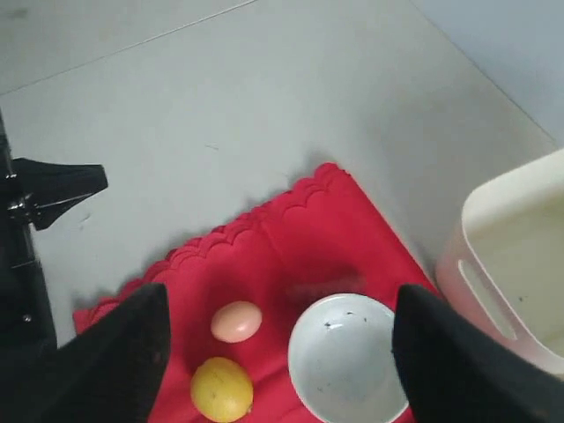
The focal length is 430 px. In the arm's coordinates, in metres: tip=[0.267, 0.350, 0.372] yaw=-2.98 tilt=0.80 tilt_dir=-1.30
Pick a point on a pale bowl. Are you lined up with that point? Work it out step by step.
Pale bowl: at (345, 357)
Where the gripper would land if lowered vertically: (311, 377)
Error right in the image ≈ 0.039 m
Error up in the image ≈ 0.021 m
Image right, in the arm's axes = (cos(yaw), sin(yaw)) = (cos(-2.98), sin(-2.98)) = (-0.987, -0.161)
Image up, in the arm's axes = (-sin(yaw), cos(yaw)) = (0.161, -0.987)
Move = error right × image right + error up × image up = 0.039 × (-0.987, -0.161) + 0.021 × (0.161, -0.987) = (-0.035, -0.027) m
Goal = tip + move = (0.267, 0.350) + (-0.035, -0.027) = (0.232, 0.323) m
Length of the move = √((-0.035)² + (-0.027)²) = 0.044 m
Lined up (within 0.02 m)? 0.044 ≥ 0.02, so no
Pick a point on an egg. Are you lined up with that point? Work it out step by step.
Egg: at (236, 322)
Where the gripper would land if lowered vertically: (311, 377)
Error right in the image ≈ -0.078 m
Error up in the image ≈ 0.053 m
Image right, in the arm's axes = (cos(yaw), sin(yaw)) = (cos(-2.98), sin(-2.98)) = (-0.987, -0.161)
Image up, in the arm's axes = (-sin(yaw), cos(yaw)) = (0.161, -0.987)
Move = error right × image right + error up × image up = -0.078 × (-0.987, -0.161) + 0.053 × (0.161, -0.987) = (0.086, -0.040) m
Goal = tip + move = (0.267, 0.350) + (0.086, -0.040) = (0.353, 0.310) m
Length of the move = √(0.086² + (-0.040)²) = 0.095 m
Lined up (within 0.02 m)? 0.095 ≥ 0.02, so no
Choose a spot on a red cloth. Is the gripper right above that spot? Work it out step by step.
Red cloth: at (291, 229)
Where the gripper would land if lowered vertically: (311, 377)
Error right in the image ≈ -0.021 m
Error up in the image ≈ 0.176 m
Image right, in the arm's axes = (cos(yaw), sin(yaw)) = (cos(-2.98), sin(-2.98)) = (-0.987, -0.161)
Image up, in the arm's axes = (-sin(yaw), cos(yaw)) = (0.161, -0.987)
Move = error right × image right + error up × image up = -0.021 × (-0.987, -0.161) + 0.176 × (0.161, -0.987) = (0.049, -0.170) m
Goal = tip + move = (0.267, 0.350) + (0.049, -0.170) = (0.316, 0.180) m
Length of the move = √(0.049² + (-0.170)²) = 0.177 m
Lined up (within 0.02 m)? 0.177 ≥ 0.02, so no
